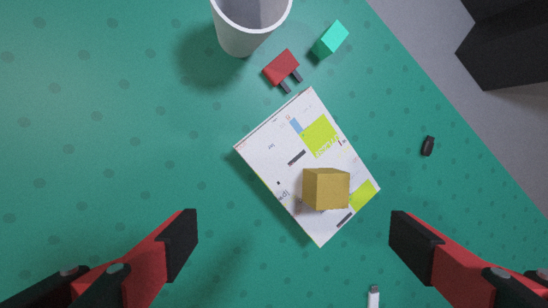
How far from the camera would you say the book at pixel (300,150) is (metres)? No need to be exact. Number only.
0.27
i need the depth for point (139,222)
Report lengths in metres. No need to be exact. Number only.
0.26
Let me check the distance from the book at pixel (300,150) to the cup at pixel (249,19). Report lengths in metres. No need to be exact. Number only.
0.17
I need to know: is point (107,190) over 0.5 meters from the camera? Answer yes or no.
No
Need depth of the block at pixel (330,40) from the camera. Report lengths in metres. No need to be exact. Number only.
0.27
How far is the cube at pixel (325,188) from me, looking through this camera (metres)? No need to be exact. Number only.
0.24
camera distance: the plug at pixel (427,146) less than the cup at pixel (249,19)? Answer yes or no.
No
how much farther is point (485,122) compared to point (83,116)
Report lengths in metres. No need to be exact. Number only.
1.14
